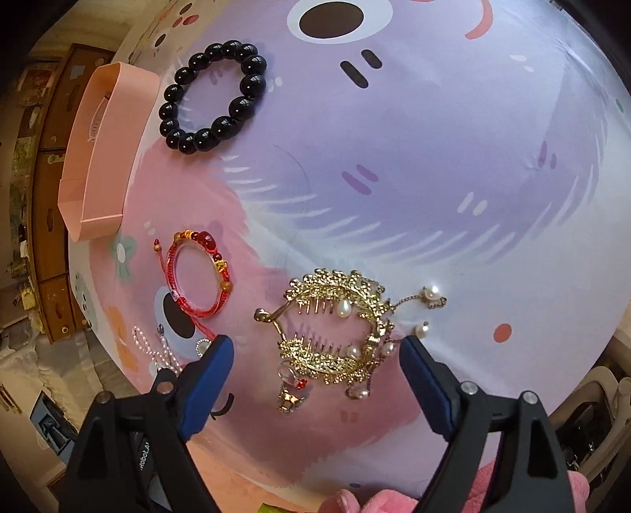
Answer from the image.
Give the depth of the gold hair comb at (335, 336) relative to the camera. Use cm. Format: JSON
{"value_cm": 13.5}
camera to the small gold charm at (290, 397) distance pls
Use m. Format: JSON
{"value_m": 0.150}
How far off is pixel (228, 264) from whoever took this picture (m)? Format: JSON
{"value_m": 0.145}
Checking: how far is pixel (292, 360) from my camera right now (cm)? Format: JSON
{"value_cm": 14.1}
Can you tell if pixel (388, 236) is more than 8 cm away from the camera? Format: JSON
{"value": true}
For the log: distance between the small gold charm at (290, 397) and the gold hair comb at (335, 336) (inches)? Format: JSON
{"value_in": 2.4}
